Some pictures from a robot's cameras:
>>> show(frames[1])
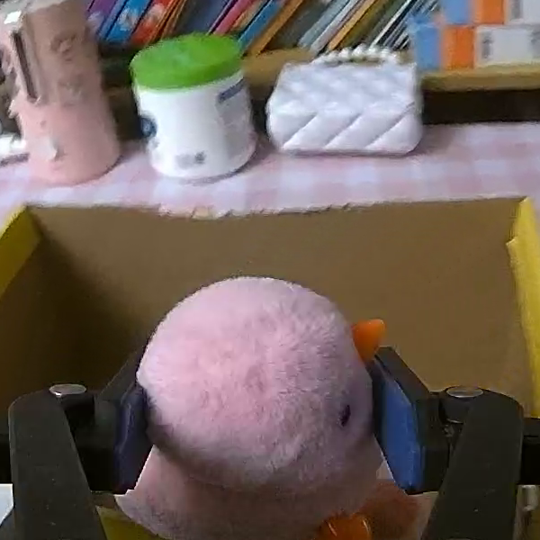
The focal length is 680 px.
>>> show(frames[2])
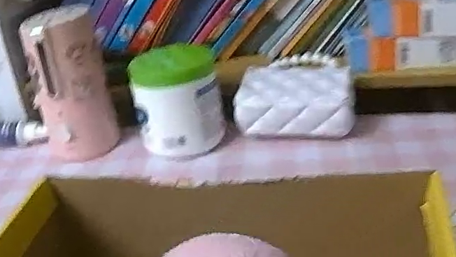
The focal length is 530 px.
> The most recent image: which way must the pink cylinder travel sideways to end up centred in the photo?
right
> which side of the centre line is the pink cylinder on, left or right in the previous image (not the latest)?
left
